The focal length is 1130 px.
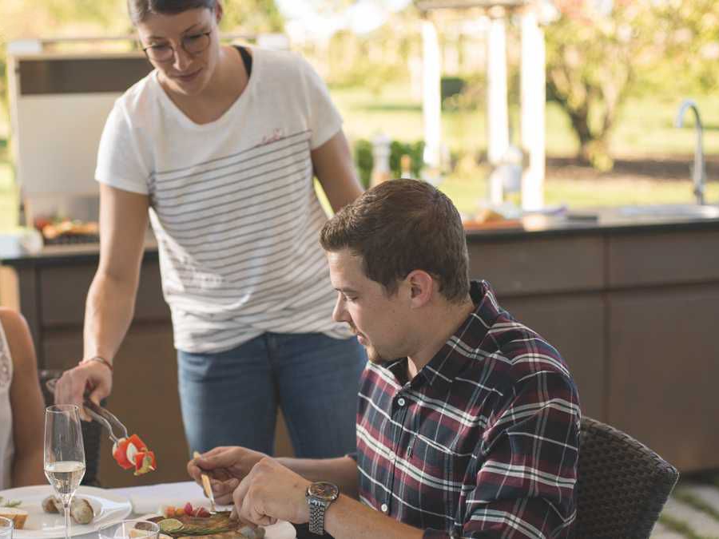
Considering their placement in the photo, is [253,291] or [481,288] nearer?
[481,288]

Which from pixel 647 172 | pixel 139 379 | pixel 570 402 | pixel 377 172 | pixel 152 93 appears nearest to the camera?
pixel 570 402

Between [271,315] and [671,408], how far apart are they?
209 centimetres

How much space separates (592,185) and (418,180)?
7.57 meters

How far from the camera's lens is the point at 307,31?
8351mm

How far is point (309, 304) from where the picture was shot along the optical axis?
7.63 feet

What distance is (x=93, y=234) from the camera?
3463mm

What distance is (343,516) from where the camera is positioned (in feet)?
4.80

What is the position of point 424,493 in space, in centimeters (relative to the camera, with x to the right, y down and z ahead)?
(9, 31, 159)

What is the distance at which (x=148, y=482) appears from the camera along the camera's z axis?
3.47 meters

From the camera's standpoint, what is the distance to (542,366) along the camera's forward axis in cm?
147

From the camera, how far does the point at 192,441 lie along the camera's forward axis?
7.77 ft

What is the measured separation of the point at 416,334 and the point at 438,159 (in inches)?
122

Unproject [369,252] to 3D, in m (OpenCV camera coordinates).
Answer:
(0.01, -0.02, 1.54)

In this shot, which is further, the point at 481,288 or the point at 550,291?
the point at 550,291

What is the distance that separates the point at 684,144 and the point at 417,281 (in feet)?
26.5

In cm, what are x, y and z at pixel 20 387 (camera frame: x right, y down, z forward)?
(-68, 24, 224)

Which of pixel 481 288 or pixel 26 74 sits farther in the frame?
pixel 26 74

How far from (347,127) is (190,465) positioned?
7292 millimetres

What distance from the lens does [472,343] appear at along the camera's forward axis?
156cm

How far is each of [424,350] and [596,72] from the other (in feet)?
24.9

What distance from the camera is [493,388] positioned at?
59.2 inches

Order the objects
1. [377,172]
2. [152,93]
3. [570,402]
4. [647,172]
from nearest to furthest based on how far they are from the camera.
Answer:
[570,402] < [152,93] < [377,172] < [647,172]
